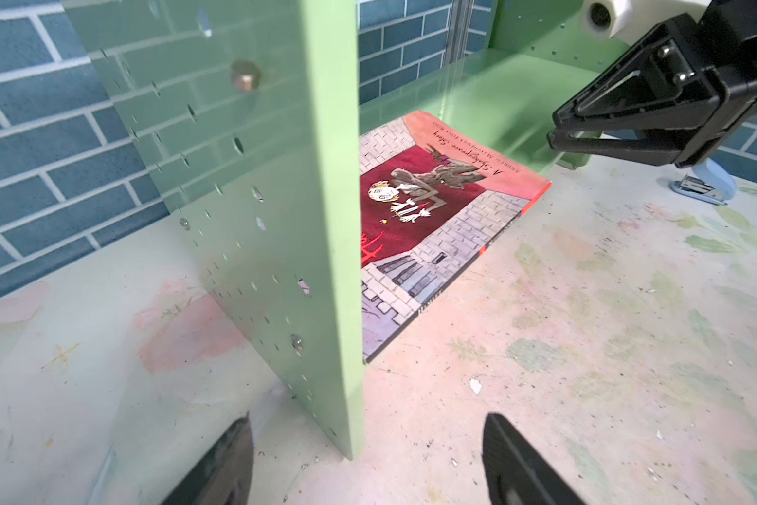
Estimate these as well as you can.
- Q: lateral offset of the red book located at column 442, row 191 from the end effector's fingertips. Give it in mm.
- Right 58 millimetres
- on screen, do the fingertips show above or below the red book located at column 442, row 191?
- Below
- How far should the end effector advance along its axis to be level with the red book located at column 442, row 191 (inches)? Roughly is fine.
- About 6 inches
